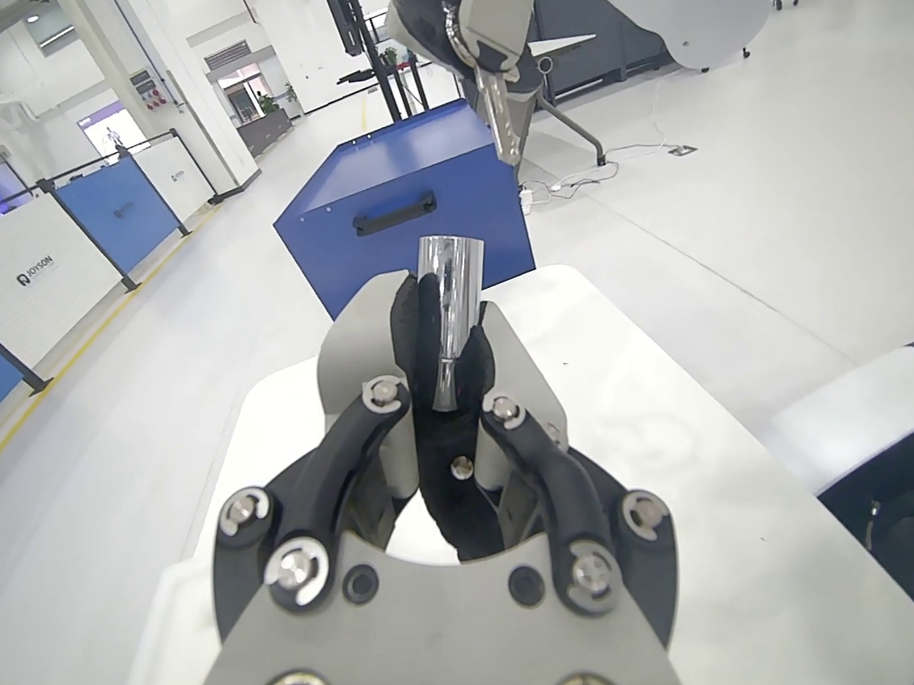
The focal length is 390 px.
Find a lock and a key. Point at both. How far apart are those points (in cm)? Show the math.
Lock: pixel (450, 320), depth ≈ 11.3 cm
Key: pixel (498, 113), depth ≈ 12.1 cm
Gap in the image plane ≈ 6.7 cm
Depth gap = 12.1 − 11.3 = 0.8 cm
Distance = √(gap in the image plane² + depth gap²) = √(6.7² + 0.8²) = 6.7 cm
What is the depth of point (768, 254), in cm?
139.4
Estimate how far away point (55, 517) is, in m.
1.475
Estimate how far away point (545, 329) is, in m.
0.547
